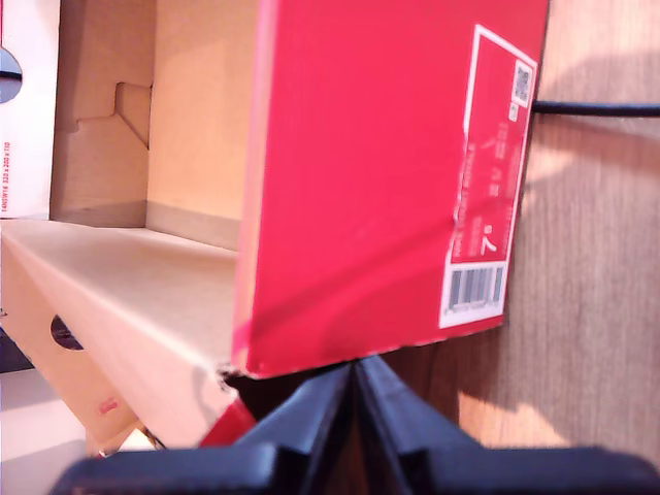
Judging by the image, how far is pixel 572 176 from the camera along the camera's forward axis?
15.7 cm

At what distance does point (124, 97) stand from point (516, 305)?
1.149 feet

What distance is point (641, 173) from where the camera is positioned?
143 millimetres

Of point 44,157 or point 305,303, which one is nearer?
point 305,303

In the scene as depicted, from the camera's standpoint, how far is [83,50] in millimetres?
353

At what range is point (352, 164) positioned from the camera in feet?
0.347

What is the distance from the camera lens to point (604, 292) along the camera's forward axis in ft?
0.497

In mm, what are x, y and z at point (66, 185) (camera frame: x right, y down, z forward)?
(-210, -55, 358)

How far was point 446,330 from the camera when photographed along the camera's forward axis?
141mm

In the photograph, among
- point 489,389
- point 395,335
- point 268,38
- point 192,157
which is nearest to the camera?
point 268,38

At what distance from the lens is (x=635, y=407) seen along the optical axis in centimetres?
14.6

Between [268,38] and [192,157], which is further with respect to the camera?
[192,157]

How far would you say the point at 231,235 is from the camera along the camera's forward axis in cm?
30.8

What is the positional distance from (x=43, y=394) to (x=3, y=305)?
237mm

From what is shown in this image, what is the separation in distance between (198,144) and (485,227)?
0.250 meters

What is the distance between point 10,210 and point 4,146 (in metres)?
0.045

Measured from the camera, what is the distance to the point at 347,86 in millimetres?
101

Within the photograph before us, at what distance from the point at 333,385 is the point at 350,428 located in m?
0.023

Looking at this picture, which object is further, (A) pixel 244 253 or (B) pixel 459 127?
(B) pixel 459 127

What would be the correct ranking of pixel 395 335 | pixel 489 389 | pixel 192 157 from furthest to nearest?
pixel 192 157 → pixel 489 389 → pixel 395 335

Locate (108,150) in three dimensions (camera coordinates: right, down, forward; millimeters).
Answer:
(-186, -86, 376)

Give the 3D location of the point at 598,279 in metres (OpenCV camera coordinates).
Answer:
(0.084, 0.007, 0.153)
